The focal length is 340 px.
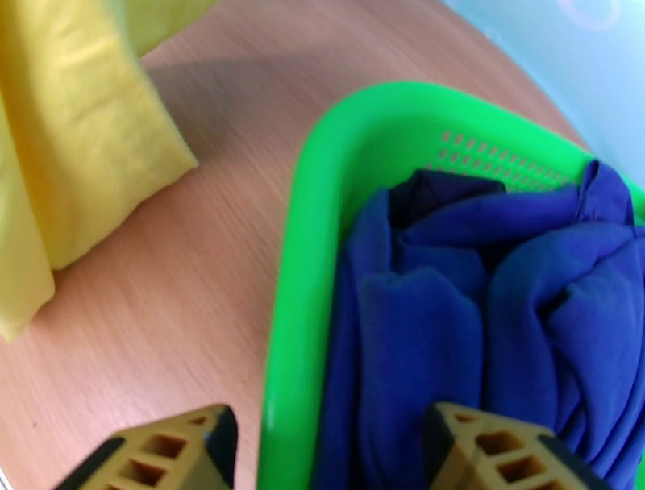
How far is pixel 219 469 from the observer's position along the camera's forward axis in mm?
72

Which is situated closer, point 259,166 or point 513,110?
point 259,166

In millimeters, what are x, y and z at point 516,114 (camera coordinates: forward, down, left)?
(293, -146, -194)

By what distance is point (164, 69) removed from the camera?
230 millimetres

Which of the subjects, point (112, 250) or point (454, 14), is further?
point (454, 14)

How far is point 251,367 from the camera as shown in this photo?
17.7 cm

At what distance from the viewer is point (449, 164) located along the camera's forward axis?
0.161 metres

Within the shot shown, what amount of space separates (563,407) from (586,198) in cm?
11.5

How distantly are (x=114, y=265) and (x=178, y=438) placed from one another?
0.494 feet

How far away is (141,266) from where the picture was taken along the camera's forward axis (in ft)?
0.594

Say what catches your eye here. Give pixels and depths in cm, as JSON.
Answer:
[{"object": "green basket", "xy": [294, 242], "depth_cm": 10.5}]

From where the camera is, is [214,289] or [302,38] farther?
[302,38]

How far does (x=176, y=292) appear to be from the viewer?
0.181 m

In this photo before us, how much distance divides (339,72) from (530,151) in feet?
0.585

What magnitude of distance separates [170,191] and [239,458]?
170 mm

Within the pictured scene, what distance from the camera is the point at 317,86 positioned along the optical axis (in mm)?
249

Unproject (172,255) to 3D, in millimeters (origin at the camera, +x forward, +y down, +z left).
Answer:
(187, 2, 95)

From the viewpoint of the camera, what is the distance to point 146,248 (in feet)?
0.607
